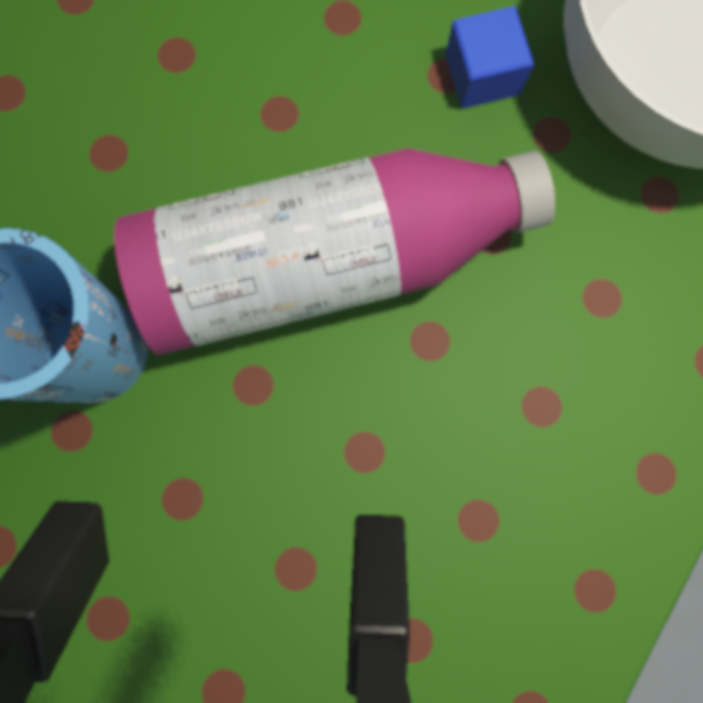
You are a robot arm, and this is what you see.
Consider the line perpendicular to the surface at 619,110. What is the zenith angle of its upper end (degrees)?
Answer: 84
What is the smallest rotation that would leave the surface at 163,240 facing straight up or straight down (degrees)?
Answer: 13
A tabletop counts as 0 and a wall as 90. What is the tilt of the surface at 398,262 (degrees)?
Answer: 48
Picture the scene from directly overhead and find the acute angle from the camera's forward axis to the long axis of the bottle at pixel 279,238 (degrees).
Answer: 78
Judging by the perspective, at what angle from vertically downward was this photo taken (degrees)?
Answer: 9
